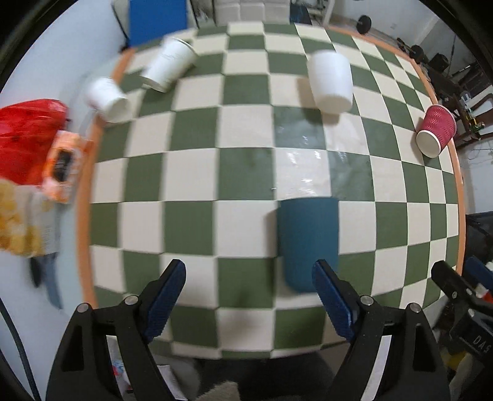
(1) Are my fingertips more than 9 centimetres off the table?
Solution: Yes
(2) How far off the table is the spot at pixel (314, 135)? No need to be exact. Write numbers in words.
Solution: Zero centimetres
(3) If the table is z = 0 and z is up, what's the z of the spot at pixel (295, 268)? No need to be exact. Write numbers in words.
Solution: Six centimetres
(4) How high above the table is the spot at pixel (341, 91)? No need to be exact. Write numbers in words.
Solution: Six centimetres
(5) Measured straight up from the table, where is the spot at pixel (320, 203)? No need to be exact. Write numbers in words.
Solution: Seven centimetres
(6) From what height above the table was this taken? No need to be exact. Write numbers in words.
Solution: Twenty-six centimetres
